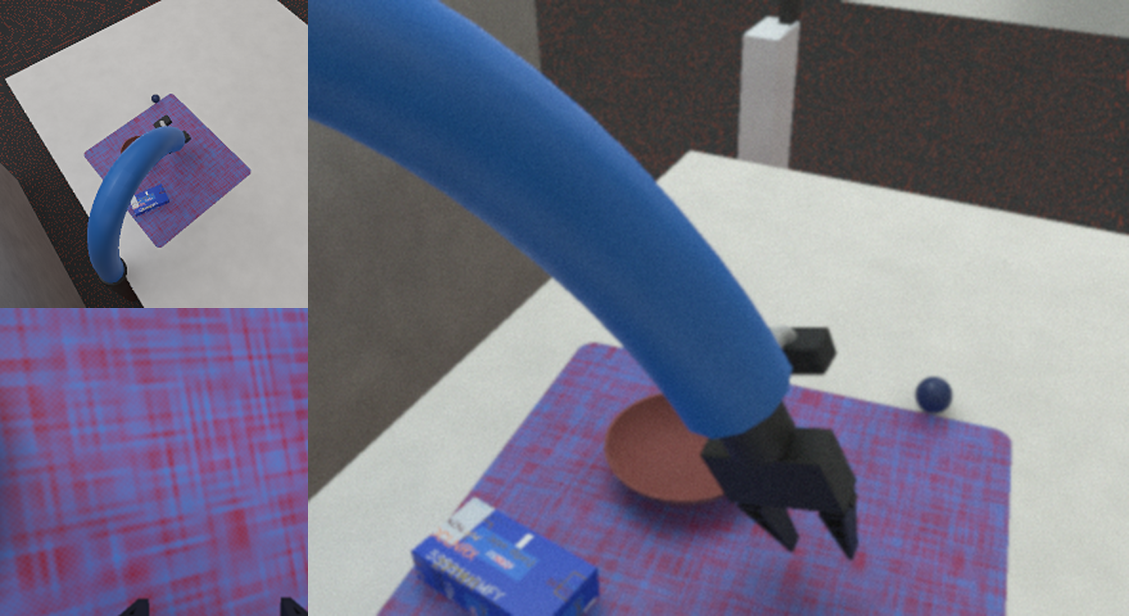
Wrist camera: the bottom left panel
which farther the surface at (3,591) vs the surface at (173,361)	The surface at (173,361)
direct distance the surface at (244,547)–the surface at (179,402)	3 inches
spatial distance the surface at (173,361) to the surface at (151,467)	2 inches
